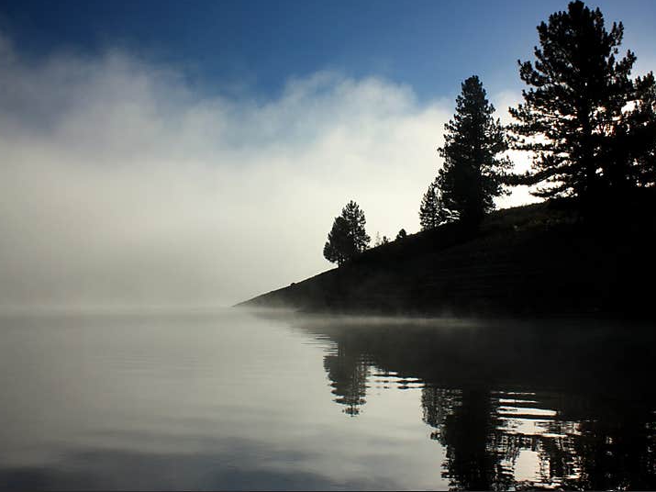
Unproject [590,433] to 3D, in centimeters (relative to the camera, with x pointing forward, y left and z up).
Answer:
(579, -272, -195)

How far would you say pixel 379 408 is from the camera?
292 inches

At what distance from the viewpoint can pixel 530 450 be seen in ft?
17.2

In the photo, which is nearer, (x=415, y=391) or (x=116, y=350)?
(x=415, y=391)

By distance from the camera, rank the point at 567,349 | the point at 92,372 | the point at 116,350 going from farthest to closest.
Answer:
the point at 116,350 > the point at 567,349 > the point at 92,372

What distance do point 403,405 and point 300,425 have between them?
171cm

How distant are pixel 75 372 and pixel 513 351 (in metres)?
10.1

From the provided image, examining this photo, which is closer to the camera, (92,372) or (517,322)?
(92,372)

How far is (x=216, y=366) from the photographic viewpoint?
12547mm

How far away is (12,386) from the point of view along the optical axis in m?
9.66

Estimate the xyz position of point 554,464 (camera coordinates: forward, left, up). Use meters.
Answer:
(4.77, -1.94, -1.87)

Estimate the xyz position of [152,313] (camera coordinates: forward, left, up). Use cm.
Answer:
(6168, 1903, -736)

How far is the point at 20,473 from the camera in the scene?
189 inches

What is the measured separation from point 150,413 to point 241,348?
9924 mm

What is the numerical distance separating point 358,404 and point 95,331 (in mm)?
21399

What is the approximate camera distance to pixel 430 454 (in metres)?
5.18

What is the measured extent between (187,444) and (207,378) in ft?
16.6

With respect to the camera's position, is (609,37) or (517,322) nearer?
(517,322)

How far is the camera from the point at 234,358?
47.3 ft

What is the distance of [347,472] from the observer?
4721 millimetres

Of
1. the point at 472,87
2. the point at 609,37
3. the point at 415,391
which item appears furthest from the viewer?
the point at 472,87

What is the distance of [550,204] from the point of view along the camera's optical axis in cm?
3387

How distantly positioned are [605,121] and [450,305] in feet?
44.5
